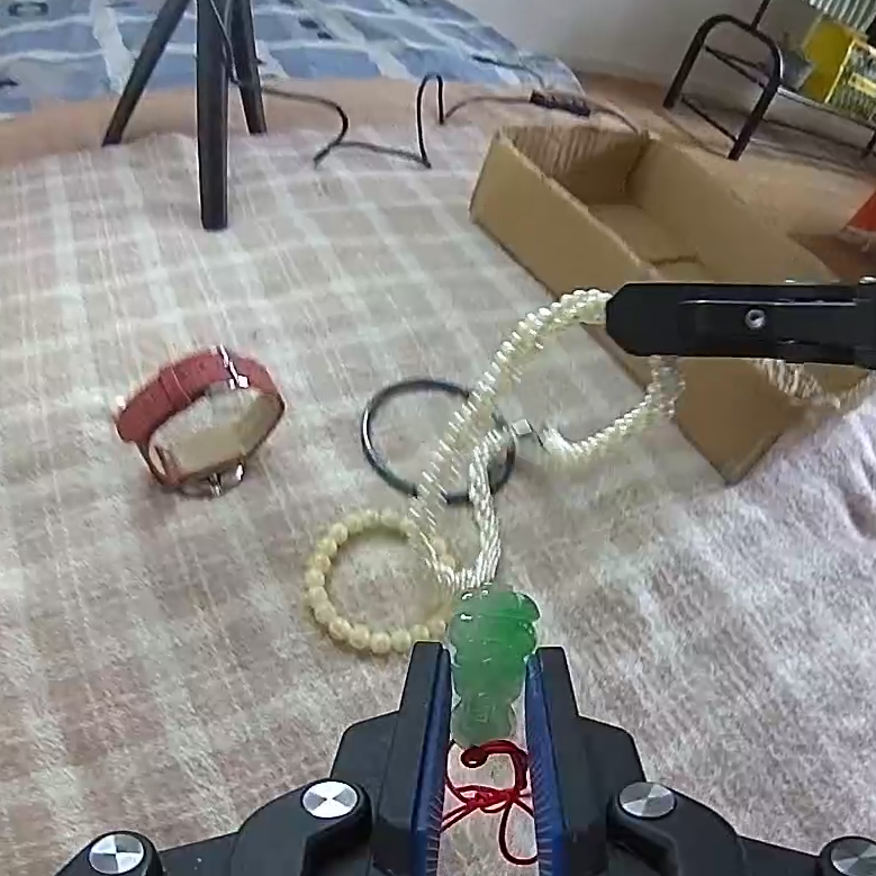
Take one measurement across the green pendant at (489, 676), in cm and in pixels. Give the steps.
Physical span: about 2.9 cm
Edge pixels: (484, 743), (496, 583)
Apparent span = sqrt((496 - 484)^2 + (743 - 583)^2) = 160 px
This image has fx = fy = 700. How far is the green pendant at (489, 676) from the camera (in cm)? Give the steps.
Depth = focal length * physical span / apparent span = 700 * 2.9 / 160 = 12.7 cm
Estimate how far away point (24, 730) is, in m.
0.182
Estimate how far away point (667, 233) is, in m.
0.500
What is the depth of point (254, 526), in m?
0.257
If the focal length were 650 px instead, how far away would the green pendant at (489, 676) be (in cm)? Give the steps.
Depth = focal length * physical span / apparent span = 650 * 2.9 / 160 = 11.8 cm
